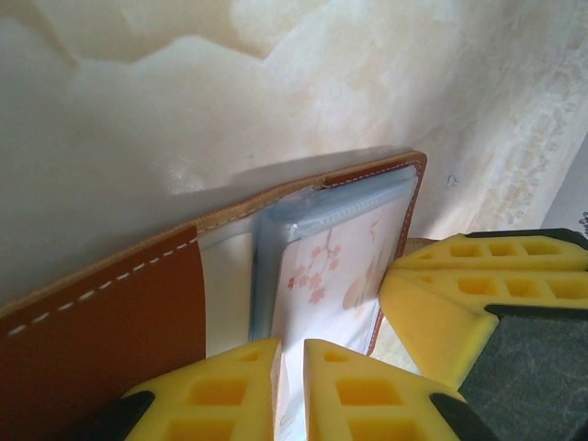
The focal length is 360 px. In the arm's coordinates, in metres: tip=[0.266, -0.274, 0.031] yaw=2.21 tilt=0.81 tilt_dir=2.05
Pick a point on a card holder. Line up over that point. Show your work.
Card holder: pixel (125, 321)
Spot straight below the gripper: (279, 346)
Offset right in the picture ~ -0.032 m
Offset up in the picture ~ 0.030 m
Picture right, in the arm's axes = (cos(yaw), sin(yaw)) = (cos(2.21), sin(2.21)) = (-0.597, 0.803)
Picture up, in the arm's axes = (-sin(yaw), cos(yaw)) = (-0.803, -0.597)
Move = offset right * picture right + offset up * picture up = -0.032 * (-0.597, 0.803) + 0.030 * (-0.803, -0.597) = (-0.005, -0.044) m
New position = tip + move = (0.266, -0.274) + (-0.005, -0.044) = (0.261, -0.318) m
Length of the move = sqrt((-0.005)**2 + (-0.044)**2) = 0.044 m
Lined up before moving (within 0.02 m)? 0.044 >= 0.02, so no
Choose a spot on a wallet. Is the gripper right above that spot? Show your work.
Wallet: pixel (172, 300)
Spot straight below the gripper: (279, 346)
Offset right in the picture ~ -0.023 m
Offset up in the picture ~ 0.028 m
Picture right, in the arm's axes = (cos(yaw), sin(yaw)) = (cos(2.21), sin(2.21)) = (-0.597, 0.803)
Picture up, in the arm's axes = (-sin(yaw), cos(yaw)) = (-0.803, -0.597)
Move = offset right * picture right + offset up * picture up = -0.023 * (-0.597, 0.803) + 0.028 * (-0.803, -0.597) = (-0.009, -0.035) m
New position = tip + move = (0.266, -0.274) + (-0.009, -0.035) = (0.257, -0.309) m
Length of the move = sqrt((-0.009)**2 + (-0.035)**2) = 0.036 m
Lined up (within 0.02 m)? 0.036 >= 0.02, so no
